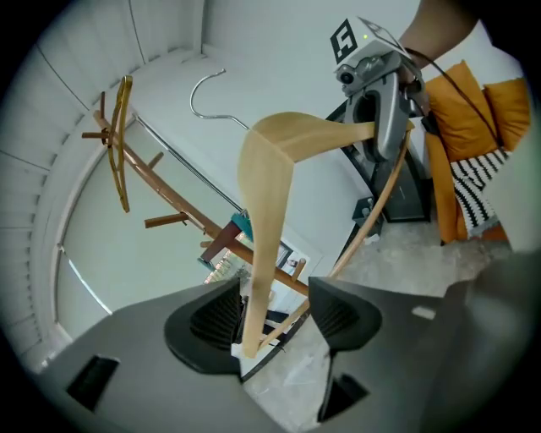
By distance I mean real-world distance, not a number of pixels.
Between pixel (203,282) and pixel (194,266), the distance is 14.6 centimeters.
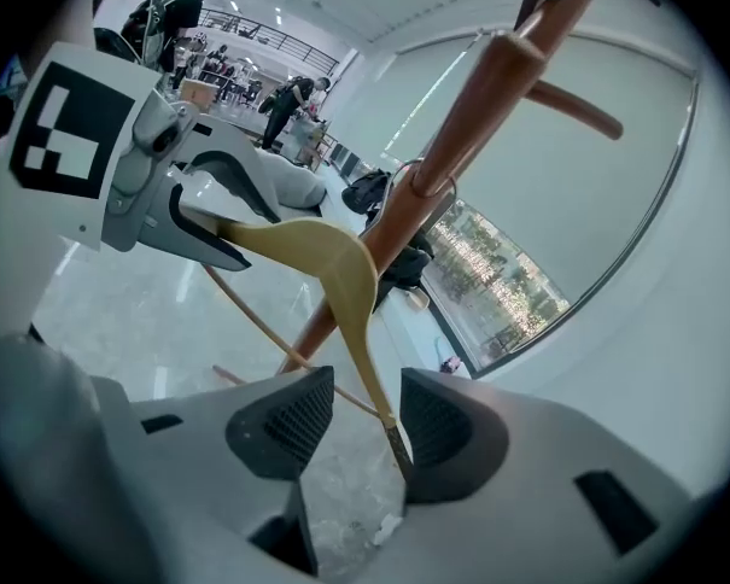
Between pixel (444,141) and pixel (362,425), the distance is 97.9 centimeters.
